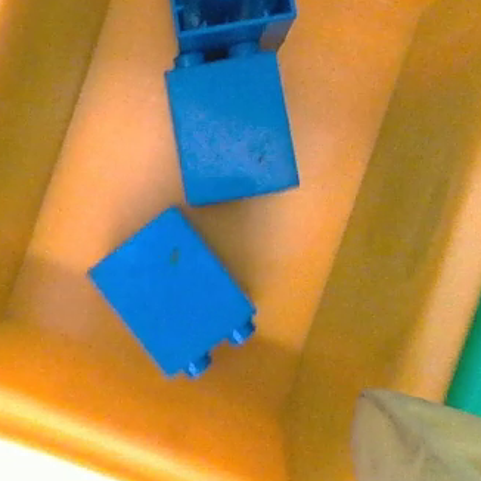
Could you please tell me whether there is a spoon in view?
No, there is no spoon in view.
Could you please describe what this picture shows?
Blue toy building blocks lie in an orange container, with a beige object at the lower right corner and a bit of green at the right edge.
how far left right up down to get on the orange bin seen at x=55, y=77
1.2 in left / 1.2 in up.
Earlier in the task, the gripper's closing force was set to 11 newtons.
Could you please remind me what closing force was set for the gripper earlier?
The closing force was set to 11 newtons.
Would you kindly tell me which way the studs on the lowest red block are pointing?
The block is blue; its studs point toward the lower right.
